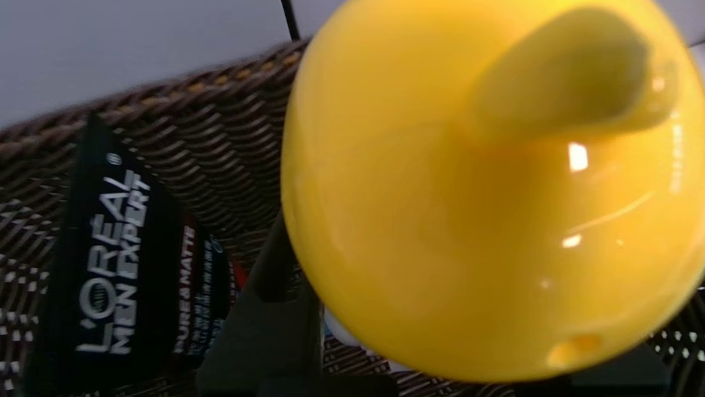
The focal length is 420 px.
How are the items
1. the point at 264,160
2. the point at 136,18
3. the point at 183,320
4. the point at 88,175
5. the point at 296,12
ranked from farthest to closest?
the point at 264,160, the point at 296,12, the point at 136,18, the point at 183,320, the point at 88,175

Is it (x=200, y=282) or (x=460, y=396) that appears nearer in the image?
(x=200, y=282)

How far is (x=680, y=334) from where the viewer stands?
15.0cm

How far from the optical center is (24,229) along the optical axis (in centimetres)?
19.9

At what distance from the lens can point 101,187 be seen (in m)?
0.12

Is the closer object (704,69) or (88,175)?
(88,175)

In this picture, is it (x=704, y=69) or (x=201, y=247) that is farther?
(x=704, y=69)

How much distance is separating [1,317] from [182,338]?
0.11 metres

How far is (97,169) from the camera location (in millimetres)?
121

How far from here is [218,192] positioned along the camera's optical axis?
0.23 meters

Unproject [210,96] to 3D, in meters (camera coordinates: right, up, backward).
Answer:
(-0.061, 0.044, -0.180)

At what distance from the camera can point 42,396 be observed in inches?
3.74

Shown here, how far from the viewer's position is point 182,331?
5.54 inches

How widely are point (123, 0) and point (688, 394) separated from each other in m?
0.25

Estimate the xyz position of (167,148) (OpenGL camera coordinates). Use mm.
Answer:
(-85, 23, -194)

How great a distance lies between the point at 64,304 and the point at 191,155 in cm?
10.8

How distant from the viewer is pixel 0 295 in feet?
0.63

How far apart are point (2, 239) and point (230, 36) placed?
0.14 metres

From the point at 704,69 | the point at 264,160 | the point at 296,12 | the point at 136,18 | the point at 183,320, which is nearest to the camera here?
the point at 183,320

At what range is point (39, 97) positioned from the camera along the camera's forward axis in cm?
18.2

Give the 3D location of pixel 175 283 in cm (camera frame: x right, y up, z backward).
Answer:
(-6.0, -2.9, -14.2)

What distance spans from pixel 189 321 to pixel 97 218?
49 mm
